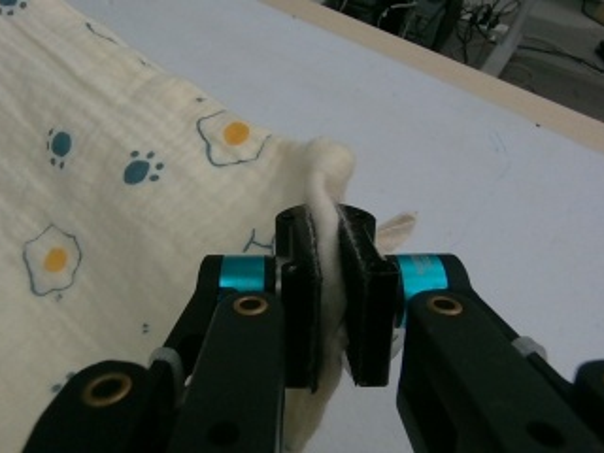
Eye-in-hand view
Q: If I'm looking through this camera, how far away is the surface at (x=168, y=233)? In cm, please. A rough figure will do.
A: 13 cm
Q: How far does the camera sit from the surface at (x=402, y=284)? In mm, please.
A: 80 mm
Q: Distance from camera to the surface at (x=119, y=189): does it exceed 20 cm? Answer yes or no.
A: no
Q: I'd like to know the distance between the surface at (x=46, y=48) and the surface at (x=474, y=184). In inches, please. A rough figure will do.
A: 9 in
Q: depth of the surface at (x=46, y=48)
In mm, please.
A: 171 mm
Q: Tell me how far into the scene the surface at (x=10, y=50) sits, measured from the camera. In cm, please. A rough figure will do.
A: 17 cm
